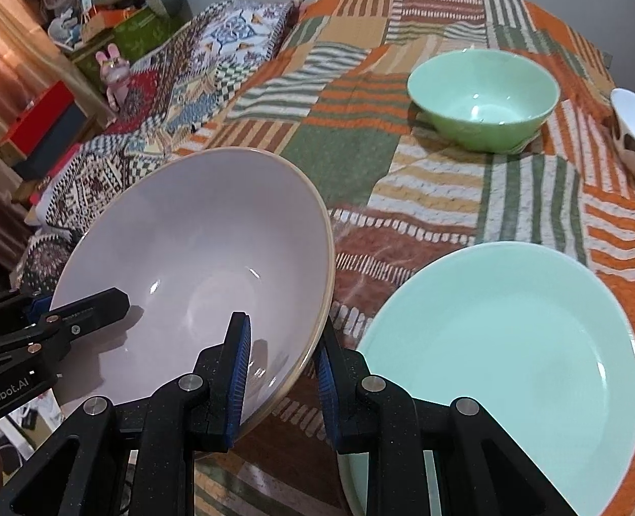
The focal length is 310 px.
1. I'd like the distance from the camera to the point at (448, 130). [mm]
221 mm
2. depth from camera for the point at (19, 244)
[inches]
39.0 in
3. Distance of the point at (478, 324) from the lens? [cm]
16.1 cm
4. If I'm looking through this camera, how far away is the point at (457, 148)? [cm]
23.8 cm
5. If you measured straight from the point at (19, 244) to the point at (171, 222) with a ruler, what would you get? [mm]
1566 mm
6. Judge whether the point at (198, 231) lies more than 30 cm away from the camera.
no
